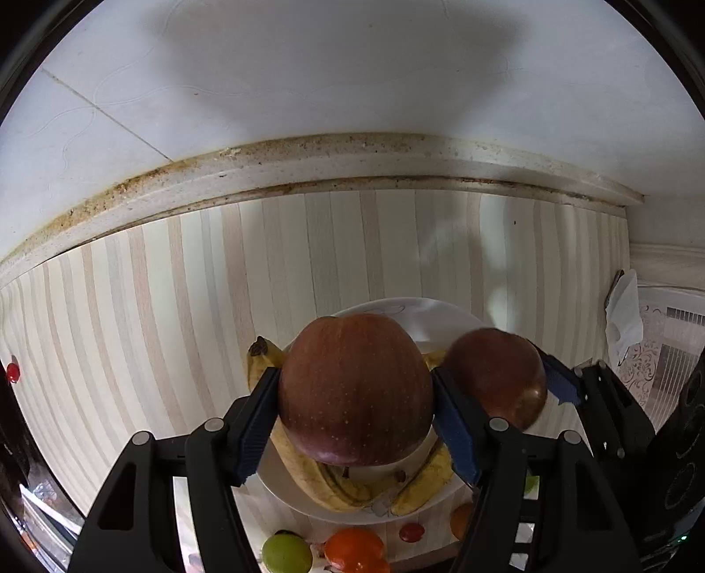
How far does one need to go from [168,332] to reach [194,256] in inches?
2.19

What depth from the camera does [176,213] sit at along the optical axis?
0.465ft

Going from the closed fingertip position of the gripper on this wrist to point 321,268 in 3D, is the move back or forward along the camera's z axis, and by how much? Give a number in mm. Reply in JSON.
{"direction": "forward", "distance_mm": 35}

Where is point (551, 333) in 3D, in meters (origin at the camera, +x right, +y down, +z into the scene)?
(0.193, 0.033, 0.212)

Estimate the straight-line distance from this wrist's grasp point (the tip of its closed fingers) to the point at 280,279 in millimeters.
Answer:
73

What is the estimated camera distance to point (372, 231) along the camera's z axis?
0.167 meters

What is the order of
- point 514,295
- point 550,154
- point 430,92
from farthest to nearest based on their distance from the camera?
point 514,295
point 550,154
point 430,92

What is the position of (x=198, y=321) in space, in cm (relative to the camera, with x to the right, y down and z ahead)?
(-10.2, 1.4, 15.6)

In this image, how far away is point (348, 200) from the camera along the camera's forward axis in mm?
161

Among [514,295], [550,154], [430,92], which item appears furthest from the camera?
[514,295]

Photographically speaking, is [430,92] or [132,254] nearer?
[430,92]

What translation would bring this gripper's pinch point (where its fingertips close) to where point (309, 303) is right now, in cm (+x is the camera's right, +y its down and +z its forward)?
(-2.7, -3.2, 3.7)

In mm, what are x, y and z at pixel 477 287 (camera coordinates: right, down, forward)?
(92, -9, 187)

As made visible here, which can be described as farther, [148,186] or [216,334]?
[216,334]

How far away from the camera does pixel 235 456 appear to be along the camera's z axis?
62 mm

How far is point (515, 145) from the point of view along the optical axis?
0.425ft

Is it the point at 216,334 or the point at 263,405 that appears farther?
the point at 216,334

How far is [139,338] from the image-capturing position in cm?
14.9

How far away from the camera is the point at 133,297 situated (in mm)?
144

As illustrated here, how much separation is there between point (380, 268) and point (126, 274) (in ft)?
0.590

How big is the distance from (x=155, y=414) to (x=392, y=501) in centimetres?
20.5

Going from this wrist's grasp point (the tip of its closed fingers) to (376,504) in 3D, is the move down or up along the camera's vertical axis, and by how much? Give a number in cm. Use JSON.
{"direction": "down", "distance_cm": 14.2}

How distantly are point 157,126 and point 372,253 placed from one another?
13.9 cm

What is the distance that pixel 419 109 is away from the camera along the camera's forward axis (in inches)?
3.78

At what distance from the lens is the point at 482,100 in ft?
0.272

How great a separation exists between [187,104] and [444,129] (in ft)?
0.396

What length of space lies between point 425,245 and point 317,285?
7.6cm
